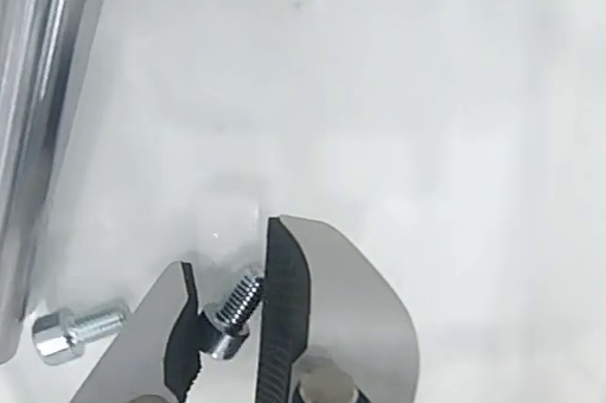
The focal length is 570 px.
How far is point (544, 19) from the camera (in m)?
0.101
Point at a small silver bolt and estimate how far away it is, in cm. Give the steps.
Location: (224, 322)
Opposite edges: (212, 356), (245, 266)
Apparent size = √((245 − 212)² + (356 − 266)²) = 96 px
Real size ≈ 2.2 cm
Distance = focal length × real size / apparent size = 570 × 2.2 / 96 = 13.1 cm
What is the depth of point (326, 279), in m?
0.101
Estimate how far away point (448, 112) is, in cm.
11.1
